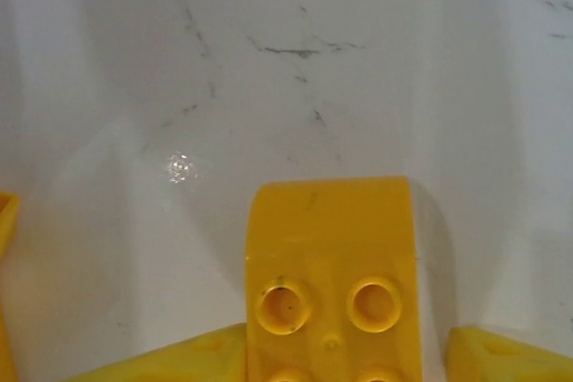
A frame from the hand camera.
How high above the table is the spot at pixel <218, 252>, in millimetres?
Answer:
0 mm.
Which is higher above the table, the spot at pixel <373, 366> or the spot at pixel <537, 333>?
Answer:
The spot at pixel <373, 366>.
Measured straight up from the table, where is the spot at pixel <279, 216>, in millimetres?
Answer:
16 mm.
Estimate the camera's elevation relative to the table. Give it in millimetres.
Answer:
99 mm.
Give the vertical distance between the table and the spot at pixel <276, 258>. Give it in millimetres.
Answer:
19 mm.
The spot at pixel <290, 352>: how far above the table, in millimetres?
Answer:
21 mm.
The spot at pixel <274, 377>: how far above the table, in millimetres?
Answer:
22 mm.
